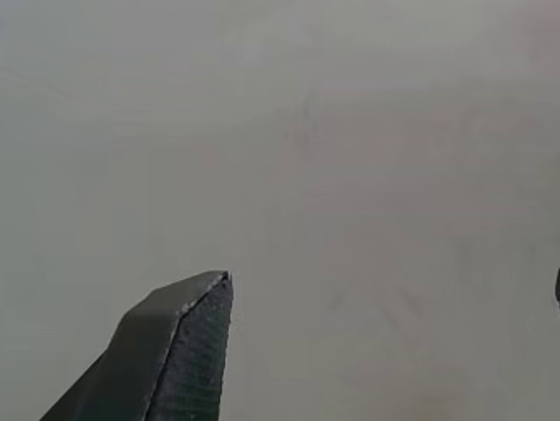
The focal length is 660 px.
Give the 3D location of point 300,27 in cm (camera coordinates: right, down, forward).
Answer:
(0.8, -7.2, 25.8)

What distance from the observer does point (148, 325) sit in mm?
75

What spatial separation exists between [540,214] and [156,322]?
137 mm

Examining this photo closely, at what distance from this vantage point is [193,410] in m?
0.077

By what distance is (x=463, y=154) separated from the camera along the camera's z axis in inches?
7.90

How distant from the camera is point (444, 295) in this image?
16.3cm

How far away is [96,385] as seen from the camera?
2.66 inches

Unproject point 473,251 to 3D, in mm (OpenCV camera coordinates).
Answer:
(52, 11, 173)

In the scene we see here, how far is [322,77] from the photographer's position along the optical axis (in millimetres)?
234

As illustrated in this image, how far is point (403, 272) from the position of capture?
170 millimetres

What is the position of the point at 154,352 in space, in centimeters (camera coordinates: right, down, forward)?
(-1.3, 1.5, 7.1)

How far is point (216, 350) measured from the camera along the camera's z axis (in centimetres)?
9.2

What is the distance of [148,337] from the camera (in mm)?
73
